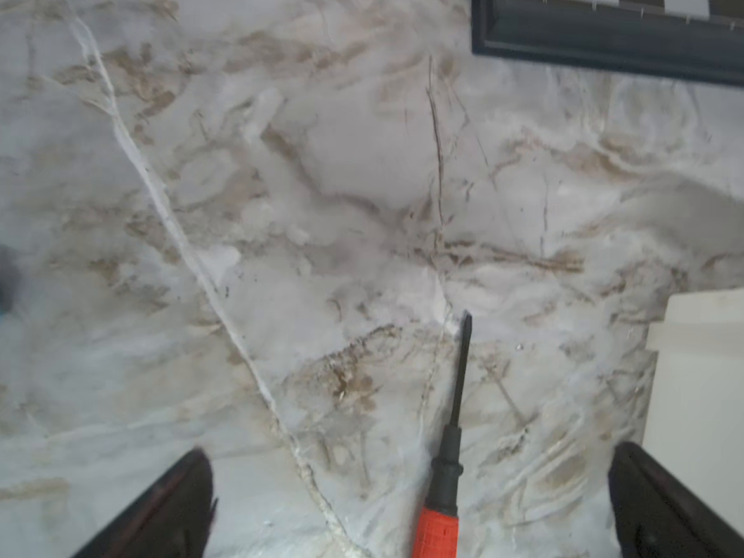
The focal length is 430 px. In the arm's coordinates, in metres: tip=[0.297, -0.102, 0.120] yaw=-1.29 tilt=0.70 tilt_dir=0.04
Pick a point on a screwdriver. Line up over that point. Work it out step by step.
Screwdriver: pixel (449, 451)
Where the gripper would land: (359, 395)
Offset right in the picture ~ 0.040 m
Offset up in the picture ~ -0.023 m
Picture right, in the arm's axes = (cos(yaw), sin(yaw)) = (cos(-1.29), sin(-1.29)) = (0.277, -0.961)
Picture up, in the arm's axes = (-sin(yaw), cos(yaw)) = (0.961, 0.277)
Move = offset right * picture right + offset up * picture up = 0.040 * (0.277, -0.961) + (-0.023) * (0.961, 0.277) = (-0.011, -0.045) m
Target = tip + move = (0.297, -0.102) + (-0.011, -0.045) = (0.286, -0.147) m
Length of the move = sqrt((-0.011)**2 + (-0.045)**2) = 0.046 m
Already lined up (within 0.02 m)? 0.046 >= 0.02, so no
